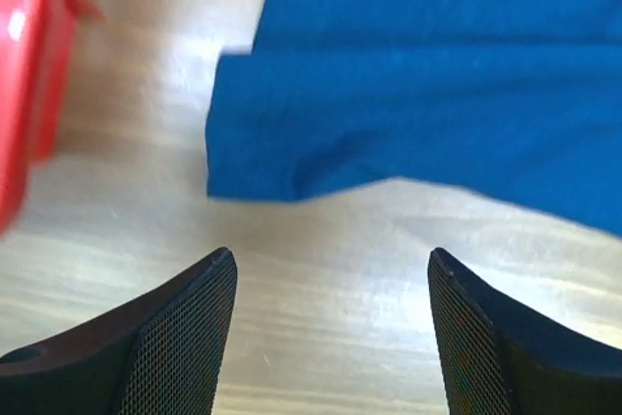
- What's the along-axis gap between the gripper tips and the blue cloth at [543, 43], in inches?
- 4.1 in or so.
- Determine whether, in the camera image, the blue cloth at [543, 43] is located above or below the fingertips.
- The blue cloth at [543, 43] appears above the fingertips in the camera image.
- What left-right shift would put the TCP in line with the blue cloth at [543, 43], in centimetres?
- 8.7 cm to the right or so.
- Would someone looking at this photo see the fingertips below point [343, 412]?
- No.
